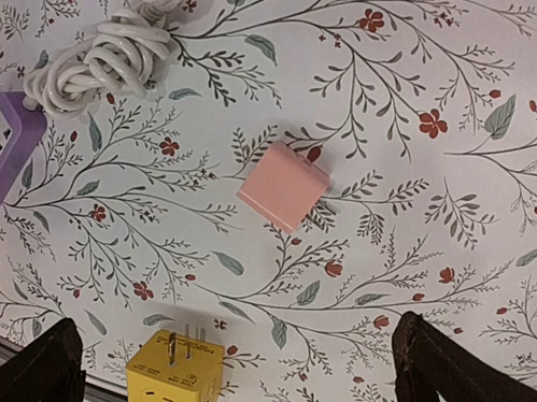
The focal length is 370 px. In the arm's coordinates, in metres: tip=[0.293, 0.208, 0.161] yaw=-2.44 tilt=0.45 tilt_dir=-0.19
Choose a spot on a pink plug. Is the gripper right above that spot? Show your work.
Pink plug: pixel (285, 184)
Spot straight below the gripper: (297, 223)
Error right in the picture ≈ -0.008 m
Error up in the picture ≈ 0.023 m
Picture right, in the arm's axes = (cos(yaw), sin(yaw)) = (cos(-2.44), sin(-2.44)) = (-0.764, -0.645)
Picture up, in the arm's axes = (-sin(yaw), cos(yaw)) = (0.645, -0.764)
Move = error right × picture right + error up × picture up = -0.008 × (-0.764, -0.645) + 0.023 × (0.645, -0.764) = (0.021, -0.012) m
Goal = tip + move = (0.293, 0.208) + (0.021, -0.012) = (0.314, 0.196) m
Distance to move = √(0.021² + (-0.012)²) = 0.024 m
Lined up (within 0.02 m)? 0.024 ≥ 0.02, so no
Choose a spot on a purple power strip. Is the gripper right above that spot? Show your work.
Purple power strip: pixel (8, 138)
Spot straight below the gripper: (297, 223)
Error right in the picture ≈ -0.238 m
Error up in the picture ≈ 0.055 m
Picture right, in the arm's axes = (cos(yaw), sin(yaw)) = (cos(-2.44), sin(-2.44)) = (-0.764, -0.645)
Picture up, in the arm's axes = (-sin(yaw), cos(yaw)) = (0.645, -0.764)
Move = error right × picture right + error up × picture up = -0.238 × (-0.764, -0.645) + 0.055 × (0.645, -0.764) = (0.217, 0.111) m
Goal = tip + move = (0.293, 0.208) + (0.217, 0.111) = (0.510, 0.319) m
Distance to move = √(0.217² + 0.111²) = 0.244 m
Lined up (within 0.02 m)? 0.244 ≥ 0.02, so no
